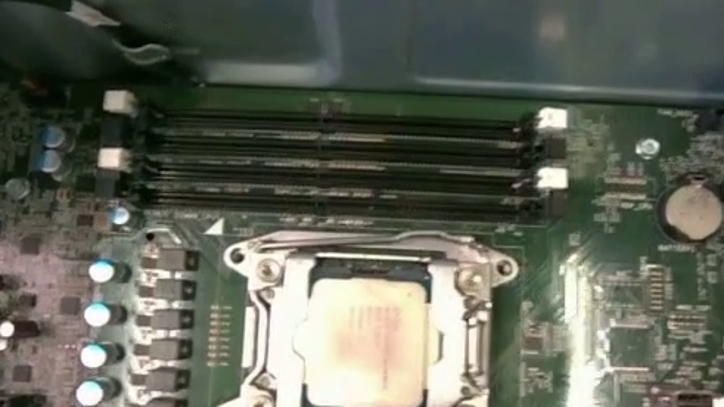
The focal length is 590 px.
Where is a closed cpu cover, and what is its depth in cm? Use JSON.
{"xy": [457, 338], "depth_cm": 19.8}
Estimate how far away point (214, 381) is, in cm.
20.2
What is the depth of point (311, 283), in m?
0.201
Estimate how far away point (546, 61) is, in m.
0.190
